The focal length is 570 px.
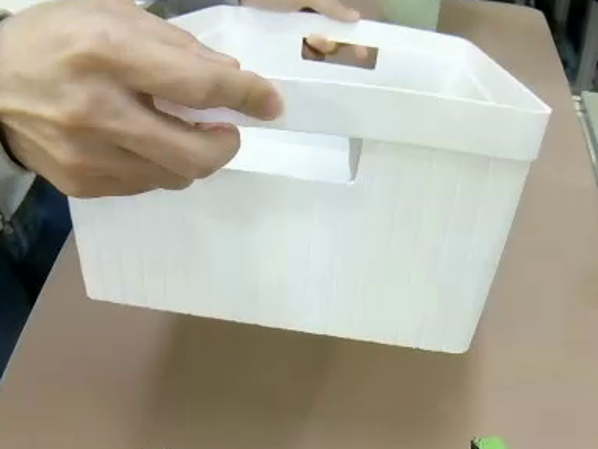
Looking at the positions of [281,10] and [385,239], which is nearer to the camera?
[385,239]

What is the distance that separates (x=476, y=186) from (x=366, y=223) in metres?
0.06

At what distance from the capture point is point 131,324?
0.54m

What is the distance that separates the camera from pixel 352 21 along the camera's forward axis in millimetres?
539

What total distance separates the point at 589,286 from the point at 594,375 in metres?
0.10

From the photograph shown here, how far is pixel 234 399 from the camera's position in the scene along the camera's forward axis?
47.3 centimetres

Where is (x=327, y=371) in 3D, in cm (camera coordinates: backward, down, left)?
(-48.6, 12.8, -2.6)

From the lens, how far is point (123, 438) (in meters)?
0.45

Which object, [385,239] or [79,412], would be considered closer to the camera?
[385,239]

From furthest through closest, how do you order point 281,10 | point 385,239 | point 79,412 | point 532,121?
point 281,10, point 79,412, point 385,239, point 532,121

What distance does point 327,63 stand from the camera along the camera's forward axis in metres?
0.56

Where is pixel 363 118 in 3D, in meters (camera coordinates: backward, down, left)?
(-0.273, -0.052, -0.031)

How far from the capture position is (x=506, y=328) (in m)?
0.50

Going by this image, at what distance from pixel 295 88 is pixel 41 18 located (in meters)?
0.12

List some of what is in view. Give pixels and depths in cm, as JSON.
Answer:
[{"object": "basket", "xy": [294, 245], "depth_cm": 32.7}]

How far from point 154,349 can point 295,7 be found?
36.1 centimetres

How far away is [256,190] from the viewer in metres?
0.31

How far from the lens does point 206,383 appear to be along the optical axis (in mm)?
485
